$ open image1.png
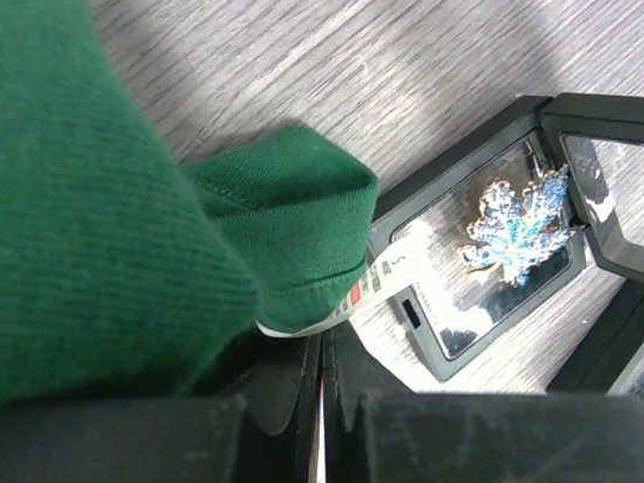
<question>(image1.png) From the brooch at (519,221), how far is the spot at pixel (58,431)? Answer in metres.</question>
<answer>0.141 meters</answer>
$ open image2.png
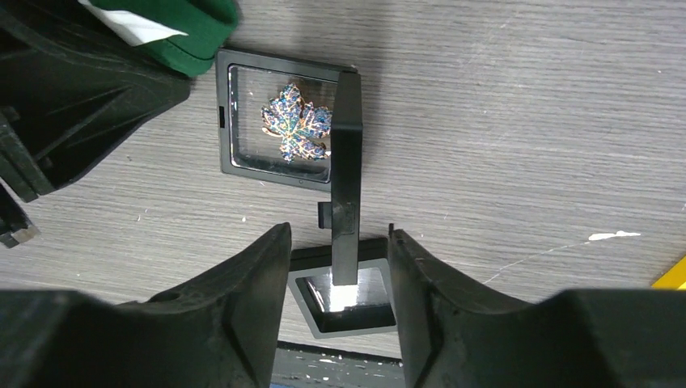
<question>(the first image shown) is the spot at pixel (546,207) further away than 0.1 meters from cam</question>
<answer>yes</answer>
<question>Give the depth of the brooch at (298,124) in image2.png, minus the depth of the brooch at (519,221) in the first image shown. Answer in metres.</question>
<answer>0.029 meters</answer>
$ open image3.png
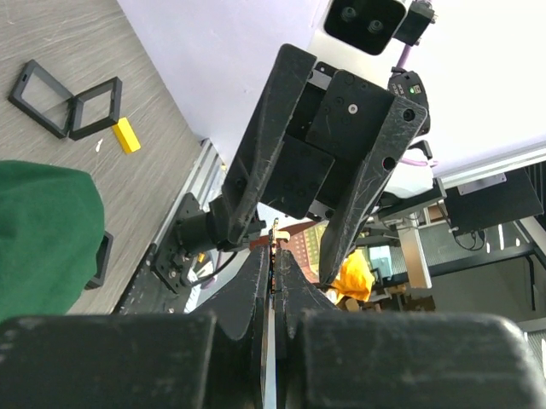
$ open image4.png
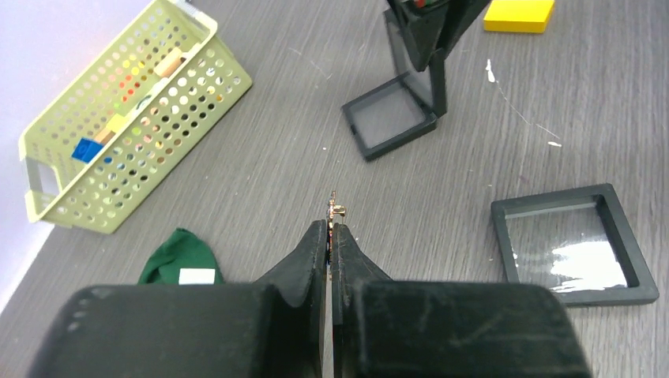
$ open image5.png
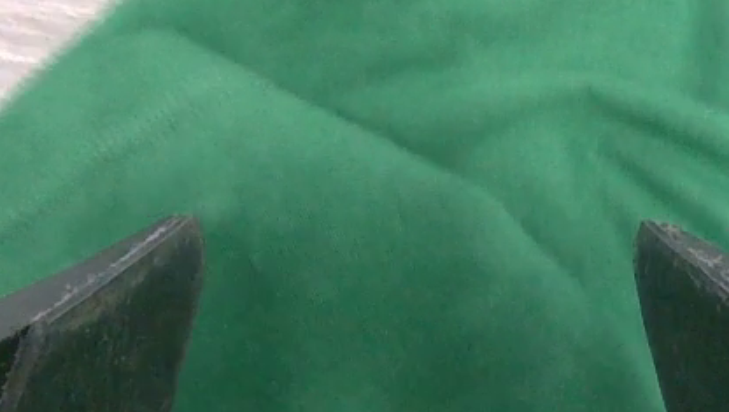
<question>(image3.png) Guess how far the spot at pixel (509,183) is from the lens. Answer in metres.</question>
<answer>0.921 meters</answer>
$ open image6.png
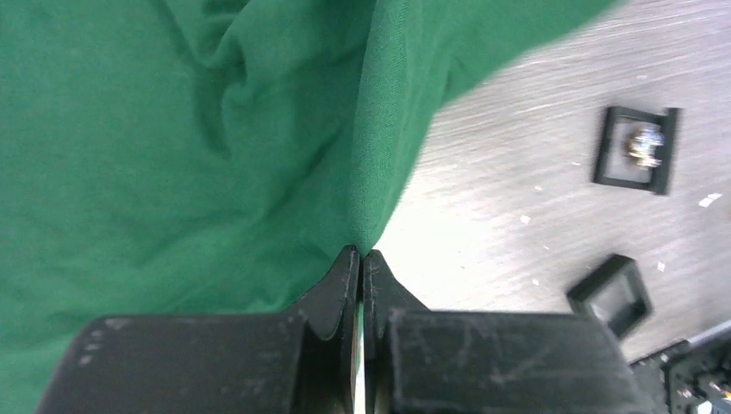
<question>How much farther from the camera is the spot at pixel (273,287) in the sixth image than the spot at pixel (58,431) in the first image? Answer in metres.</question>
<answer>0.221 meters</answer>
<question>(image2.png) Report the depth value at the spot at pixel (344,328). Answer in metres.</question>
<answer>0.254 meters</answer>
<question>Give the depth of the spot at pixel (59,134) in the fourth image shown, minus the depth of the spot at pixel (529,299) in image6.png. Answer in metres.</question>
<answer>0.148 meters</answer>
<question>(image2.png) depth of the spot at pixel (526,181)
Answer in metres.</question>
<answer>0.194 meters</answer>
